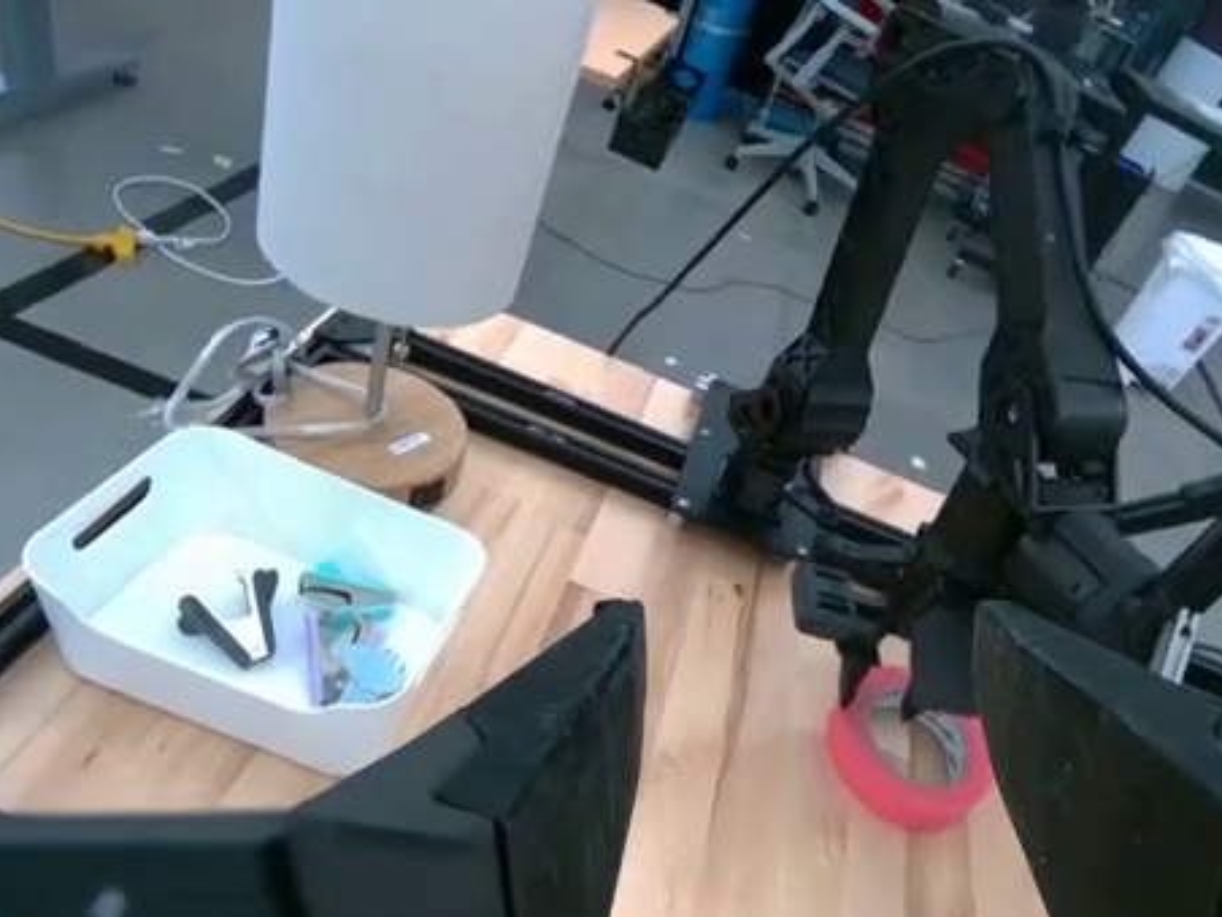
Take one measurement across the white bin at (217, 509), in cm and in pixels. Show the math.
Actual span ≈ 15.4 cm
Edges: (188, 718), (295, 460)
Span in pixels = √((295 − 188)² + (718 − 460)²) = 279 px
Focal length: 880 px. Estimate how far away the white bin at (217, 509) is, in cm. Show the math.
Depth = focal length × actual span / span in pixels = 880 × 15.4 / 279 = 48.6 cm
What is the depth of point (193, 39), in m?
2.941
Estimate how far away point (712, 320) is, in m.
2.846
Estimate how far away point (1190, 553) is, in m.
0.712
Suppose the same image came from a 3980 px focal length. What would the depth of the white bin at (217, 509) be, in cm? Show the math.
Depth = focal length × actual span / span in pixels = 3980 × 15.4 / 279 = 219.7 cm
